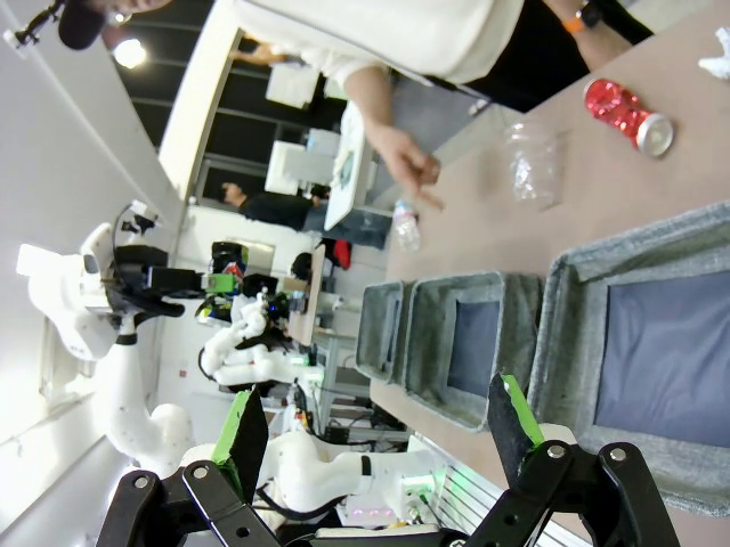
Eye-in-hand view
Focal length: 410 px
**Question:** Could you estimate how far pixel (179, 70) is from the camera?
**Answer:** roughly 18.3 ft

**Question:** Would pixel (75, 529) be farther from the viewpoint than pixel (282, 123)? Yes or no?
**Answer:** no

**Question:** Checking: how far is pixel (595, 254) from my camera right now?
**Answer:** roughly 1.2 ft

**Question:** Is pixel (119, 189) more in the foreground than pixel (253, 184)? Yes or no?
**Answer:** yes

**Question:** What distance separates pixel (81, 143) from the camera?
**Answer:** roughly 7.7 ft

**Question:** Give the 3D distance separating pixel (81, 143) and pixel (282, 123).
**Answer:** roughly 13.0 ft

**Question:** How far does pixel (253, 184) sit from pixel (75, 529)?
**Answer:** roughly 16.0 ft

